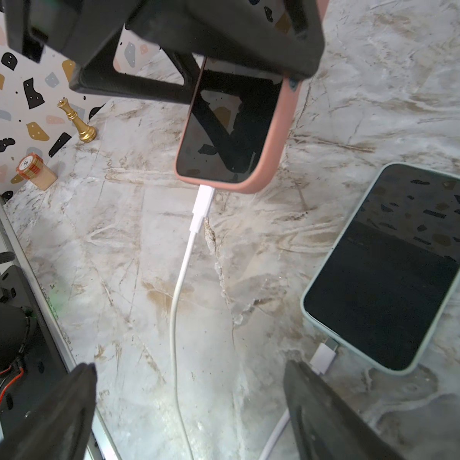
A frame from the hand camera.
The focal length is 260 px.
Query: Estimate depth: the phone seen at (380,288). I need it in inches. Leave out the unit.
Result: 7.1
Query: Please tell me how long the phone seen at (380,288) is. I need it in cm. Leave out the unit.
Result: 14.7
